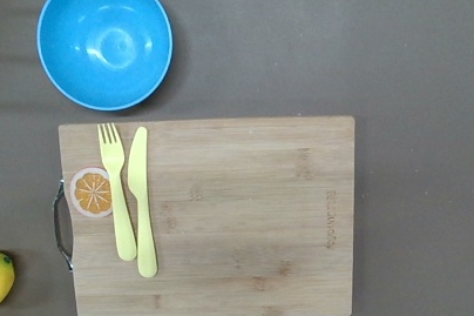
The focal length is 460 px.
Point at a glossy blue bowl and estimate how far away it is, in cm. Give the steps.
Pixel: (103, 27)
Endpoints: (38, 40), (171, 40)
Span in the image = 171 − 38 = 133 px
Real span ≈ 13.3 cm
Depth = focal length × real span ÷ span in the image = 460 × 13.3 ÷ 133 = 46.0 cm
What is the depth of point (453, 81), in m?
0.507
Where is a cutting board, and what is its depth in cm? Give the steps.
Pixel: (252, 193)
Endpoints: (71, 222), (352, 216)
Span in the image = √((352 − 71)² + (222 − 216)²) = 281 px
Real span ≈ 32.4 cm
Depth = focal length × real span ÷ span in the image = 460 × 32.4 ÷ 281 = 53.0 cm
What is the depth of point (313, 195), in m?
0.517
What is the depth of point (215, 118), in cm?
51.5
